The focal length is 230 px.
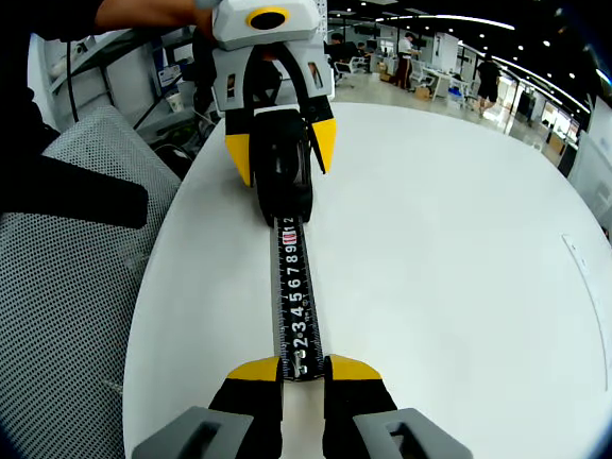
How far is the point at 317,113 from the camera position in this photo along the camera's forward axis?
170mm

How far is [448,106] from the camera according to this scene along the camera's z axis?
2.98 metres

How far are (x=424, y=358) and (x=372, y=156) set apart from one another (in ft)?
0.78

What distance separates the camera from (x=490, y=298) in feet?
0.46

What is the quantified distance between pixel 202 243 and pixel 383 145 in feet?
0.88

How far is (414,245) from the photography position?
0.584ft

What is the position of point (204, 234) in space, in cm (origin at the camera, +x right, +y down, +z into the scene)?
(-9.5, 0.3, 19.5)

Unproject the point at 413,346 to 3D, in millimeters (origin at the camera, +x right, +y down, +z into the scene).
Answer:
(73, 77, 123)

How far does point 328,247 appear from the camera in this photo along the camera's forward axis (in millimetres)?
180

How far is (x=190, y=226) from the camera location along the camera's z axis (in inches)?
8.00

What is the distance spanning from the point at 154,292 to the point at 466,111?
16.003 ft

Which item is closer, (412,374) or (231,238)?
(412,374)

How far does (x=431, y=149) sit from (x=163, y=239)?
383 millimetres

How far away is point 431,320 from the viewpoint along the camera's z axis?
134 mm

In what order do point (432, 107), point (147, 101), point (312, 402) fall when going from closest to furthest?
point (312, 402), point (147, 101), point (432, 107)

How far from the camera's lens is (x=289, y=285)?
0.477 ft

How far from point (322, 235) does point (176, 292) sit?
0.428ft

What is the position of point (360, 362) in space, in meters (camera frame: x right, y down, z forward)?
(0.024, 0.058, 0.085)

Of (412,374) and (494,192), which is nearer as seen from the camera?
(412,374)

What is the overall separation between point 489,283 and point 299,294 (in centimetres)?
16.9

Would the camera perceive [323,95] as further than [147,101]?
No

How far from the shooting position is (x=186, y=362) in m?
0.12

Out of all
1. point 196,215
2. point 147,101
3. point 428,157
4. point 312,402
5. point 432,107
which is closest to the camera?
point 312,402
